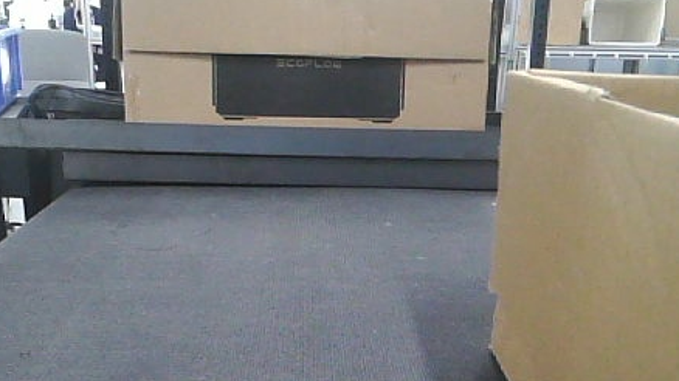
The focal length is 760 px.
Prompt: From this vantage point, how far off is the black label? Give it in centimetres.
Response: about 96.5 centimetres

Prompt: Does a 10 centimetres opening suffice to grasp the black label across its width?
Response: yes

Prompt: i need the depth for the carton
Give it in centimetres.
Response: about 28.9 centimetres

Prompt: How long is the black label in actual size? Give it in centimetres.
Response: about 23.7 centimetres

